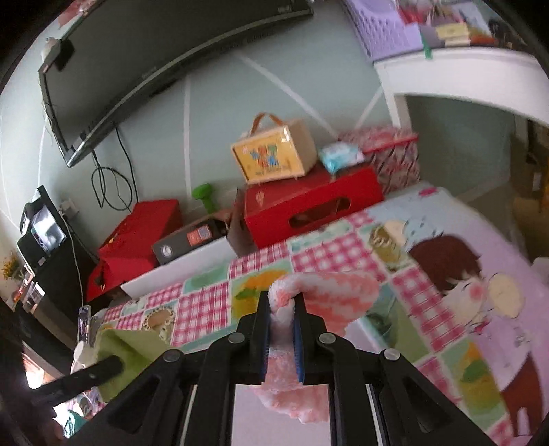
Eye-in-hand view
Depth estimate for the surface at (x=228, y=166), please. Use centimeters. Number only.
65.3

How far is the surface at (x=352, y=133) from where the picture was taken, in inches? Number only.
22.9

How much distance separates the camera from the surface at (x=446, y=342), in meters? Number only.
0.152

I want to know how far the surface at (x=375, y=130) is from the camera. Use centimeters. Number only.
54.4

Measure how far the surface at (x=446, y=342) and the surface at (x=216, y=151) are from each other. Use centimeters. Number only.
72.7

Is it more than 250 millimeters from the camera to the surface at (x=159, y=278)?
yes

